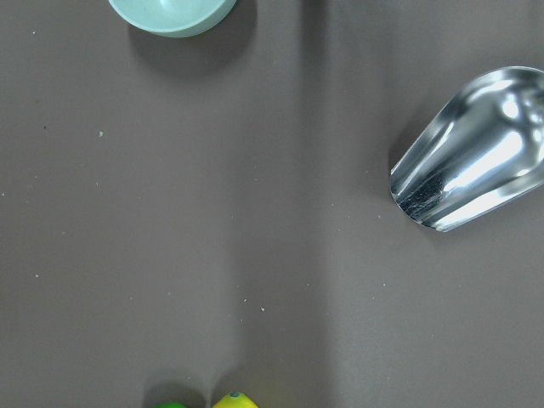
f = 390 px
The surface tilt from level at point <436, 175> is 15 degrees.
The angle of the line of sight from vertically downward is 11 degrees.
